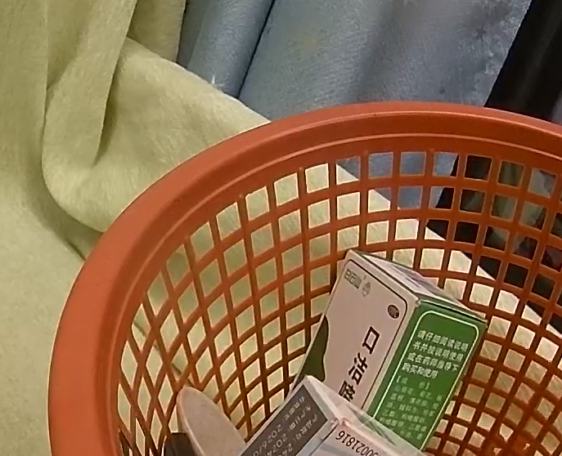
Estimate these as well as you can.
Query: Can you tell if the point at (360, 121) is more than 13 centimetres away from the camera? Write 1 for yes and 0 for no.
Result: 1
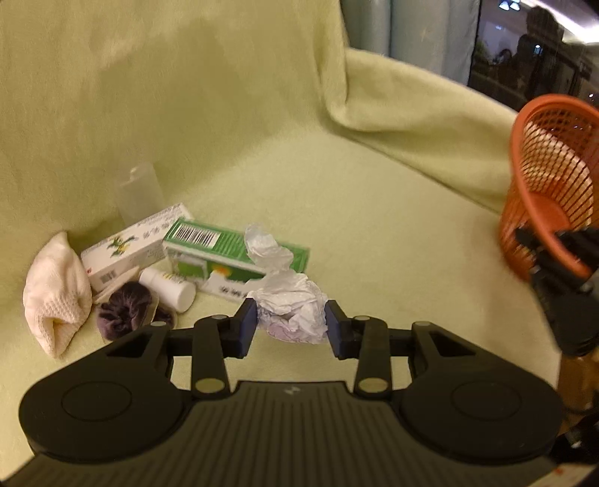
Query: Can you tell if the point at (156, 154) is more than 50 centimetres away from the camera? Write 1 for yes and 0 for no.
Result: 0
